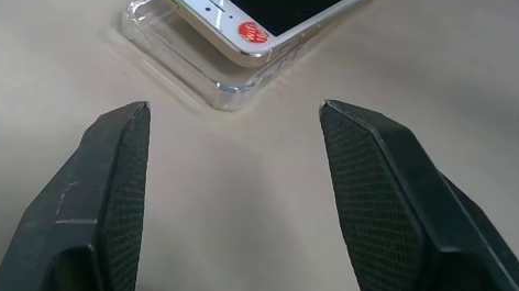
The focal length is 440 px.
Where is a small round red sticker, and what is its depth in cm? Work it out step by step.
Location: (249, 30)
Opposite edges: (242, 24), (262, 42)
Apparent span = sqrt((262 - 242)^2 + (42 - 24)^2) = 27 px
Real span: about 1.0 cm
Distance = focal length * real span / apparent span = 440 * 1.0 / 27 = 16.3 cm
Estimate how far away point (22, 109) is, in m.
0.141
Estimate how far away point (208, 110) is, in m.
0.153
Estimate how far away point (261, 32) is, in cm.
15.8
